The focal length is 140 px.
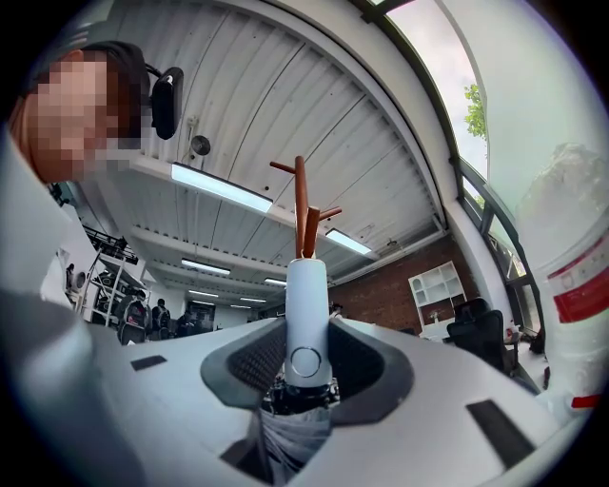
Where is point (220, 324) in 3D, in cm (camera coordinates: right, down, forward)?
(-386.7, 341.3, 529.8)

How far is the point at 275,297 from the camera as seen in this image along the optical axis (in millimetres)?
5644

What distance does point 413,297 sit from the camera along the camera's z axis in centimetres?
280.4

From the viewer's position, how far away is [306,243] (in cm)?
21.9

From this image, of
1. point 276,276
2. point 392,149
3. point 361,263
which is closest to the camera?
point 392,149

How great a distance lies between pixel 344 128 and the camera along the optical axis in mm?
1257

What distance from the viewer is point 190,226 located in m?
2.323

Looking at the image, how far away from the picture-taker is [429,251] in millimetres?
2725

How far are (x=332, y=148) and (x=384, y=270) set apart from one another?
327.8cm

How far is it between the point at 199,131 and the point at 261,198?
1.052 m

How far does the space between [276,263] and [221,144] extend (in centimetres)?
318.5

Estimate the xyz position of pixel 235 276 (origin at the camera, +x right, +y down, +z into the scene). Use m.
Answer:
(-2.552, 1.019, 4.681)

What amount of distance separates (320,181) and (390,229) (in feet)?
6.667

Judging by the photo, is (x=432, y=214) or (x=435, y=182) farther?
(x=432, y=214)

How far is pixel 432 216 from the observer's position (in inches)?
99.83

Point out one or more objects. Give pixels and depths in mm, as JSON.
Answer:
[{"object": "umbrella", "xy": [306, 318], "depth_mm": 93}]

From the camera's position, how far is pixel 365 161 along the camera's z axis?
1.591 metres

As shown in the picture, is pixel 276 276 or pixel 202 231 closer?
pixel 202 231
